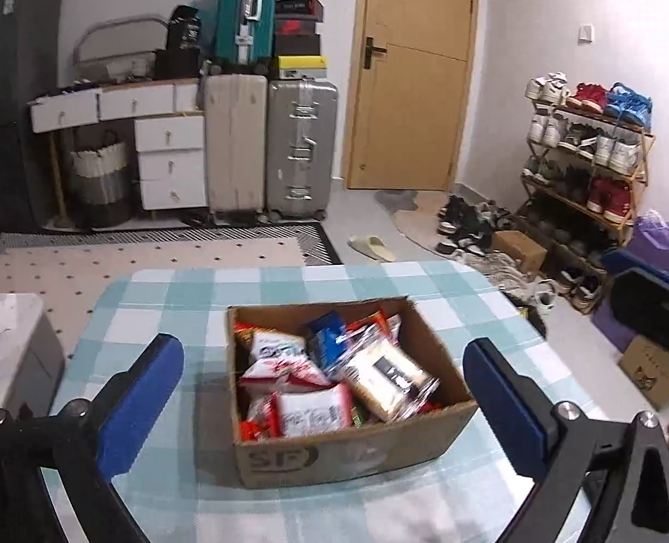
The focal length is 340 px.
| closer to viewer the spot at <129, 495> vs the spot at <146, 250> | spot at <129, 495> |
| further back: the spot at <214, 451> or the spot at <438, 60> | spot at <438, 60> |
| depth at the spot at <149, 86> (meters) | 1.21 |
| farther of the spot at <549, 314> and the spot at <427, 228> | spot at <427, 228> |
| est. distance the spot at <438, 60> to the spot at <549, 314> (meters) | 1.82 |
